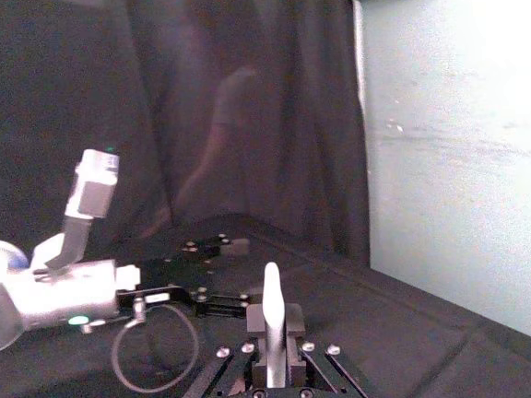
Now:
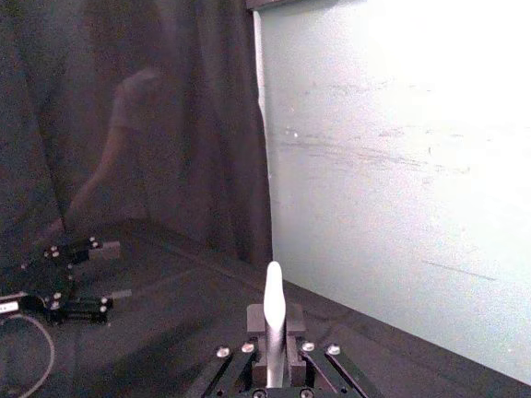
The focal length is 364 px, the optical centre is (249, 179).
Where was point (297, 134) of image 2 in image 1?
[401, 128]
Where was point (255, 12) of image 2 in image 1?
[356, 1]
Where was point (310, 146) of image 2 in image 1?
[417, 139]
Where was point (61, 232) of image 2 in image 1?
[170, 224]
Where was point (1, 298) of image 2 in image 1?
[156, 288]
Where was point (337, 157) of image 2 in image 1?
[449, 151]
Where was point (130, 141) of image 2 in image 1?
[231, 138]
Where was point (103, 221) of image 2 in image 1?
[205, 215]
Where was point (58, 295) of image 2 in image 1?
[203, 289]
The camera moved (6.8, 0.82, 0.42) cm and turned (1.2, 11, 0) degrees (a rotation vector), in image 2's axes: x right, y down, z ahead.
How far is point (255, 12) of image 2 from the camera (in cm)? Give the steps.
Match in image 1: (356, 1)
Lens distortion: small
With the camera's turn undone = (356, 1) rotated by (-1.2, -11, 0) degrees = (283, 17)
Parallax in x = 283 - 255 = 28 px
Pixels from centre = 283 - 249 = 34 px
Depth = (focal length · move right - pixels from centre · move ahead) / parallax = (364 · 6.8 - 34 · 0.42) / 28 = (2475.2 - 14.28) / 28 = 2460.92 / 28 = 87.9 cm
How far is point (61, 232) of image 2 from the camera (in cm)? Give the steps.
Match in image 1: (170, 224)
Lens distortion: small
With the camera's turn undone = (170, 224) rotated by (-1.2, -11, 0) degrees = (92, 235)
Parallax in x = 92 - 61 = 31 px
Pixels from centre = 92 - 249 = -157 px
Depth = (focal length · move right - pixels from centre · move ahead) / parallax = (364 · 6.8 - (-157) · 0.42) / 31 = (2475.2 - (-65.94)) / 31 = 2541.14 / 31 = 82.0 cm
